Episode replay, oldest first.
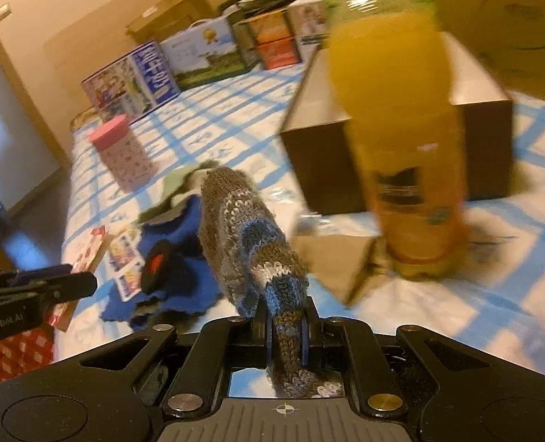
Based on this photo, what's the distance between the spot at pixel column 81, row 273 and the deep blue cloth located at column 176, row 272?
~156 mm
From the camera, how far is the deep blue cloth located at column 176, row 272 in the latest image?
~359 mm
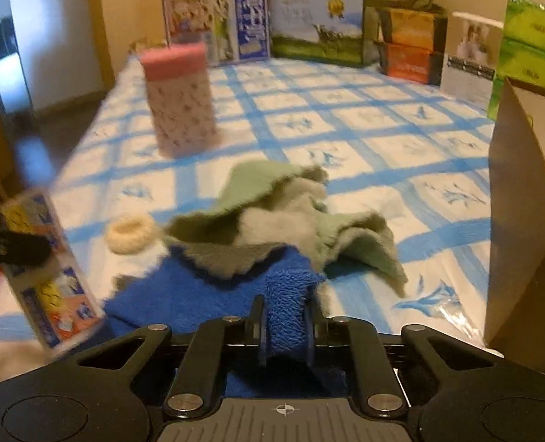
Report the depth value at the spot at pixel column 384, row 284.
~243 mm
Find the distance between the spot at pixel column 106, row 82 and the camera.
~1538 mm
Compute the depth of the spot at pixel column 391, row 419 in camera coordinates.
~52 mm
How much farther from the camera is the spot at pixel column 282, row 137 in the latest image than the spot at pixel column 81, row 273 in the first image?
251 mm
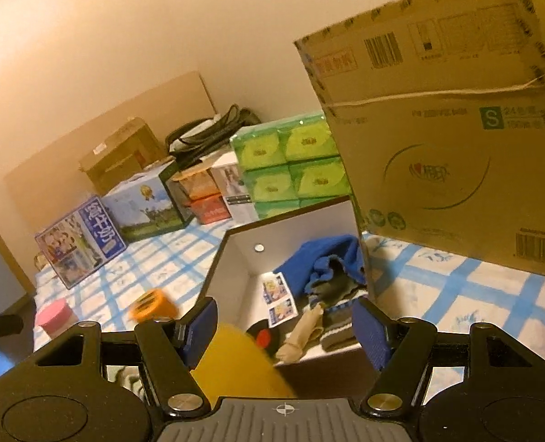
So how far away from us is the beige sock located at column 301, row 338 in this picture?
~464 mm
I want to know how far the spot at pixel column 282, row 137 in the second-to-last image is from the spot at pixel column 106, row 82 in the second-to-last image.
~1533 mm
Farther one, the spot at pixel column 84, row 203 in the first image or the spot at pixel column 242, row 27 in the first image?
the spot at pixel column 242, row 27 in the first image
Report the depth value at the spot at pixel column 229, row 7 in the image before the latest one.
~765 mm
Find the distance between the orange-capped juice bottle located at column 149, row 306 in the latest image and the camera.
~204 mm
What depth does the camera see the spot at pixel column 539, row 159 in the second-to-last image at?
~167 mm
